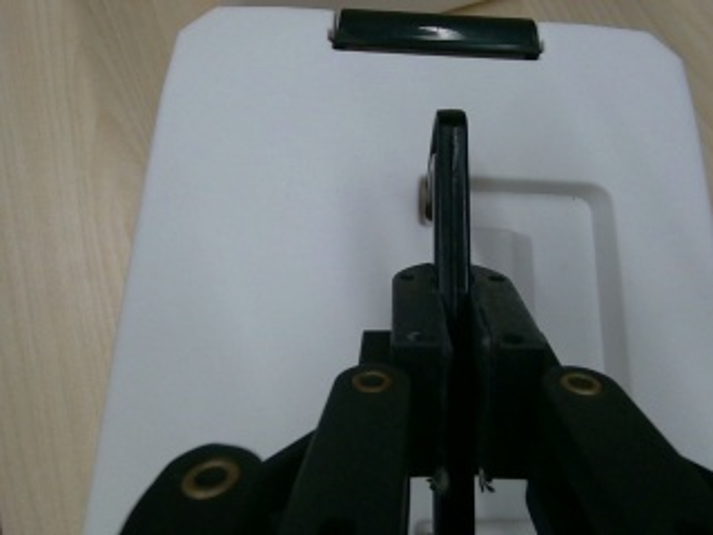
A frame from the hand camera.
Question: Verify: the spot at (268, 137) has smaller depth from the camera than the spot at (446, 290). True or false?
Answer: false

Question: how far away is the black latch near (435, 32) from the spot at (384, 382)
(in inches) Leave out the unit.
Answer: 4.7

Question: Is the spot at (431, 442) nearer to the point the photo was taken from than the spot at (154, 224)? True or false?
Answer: true

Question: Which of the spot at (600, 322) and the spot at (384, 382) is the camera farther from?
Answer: spot at (600, 322)

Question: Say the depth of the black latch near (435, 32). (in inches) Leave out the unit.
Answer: 5.8

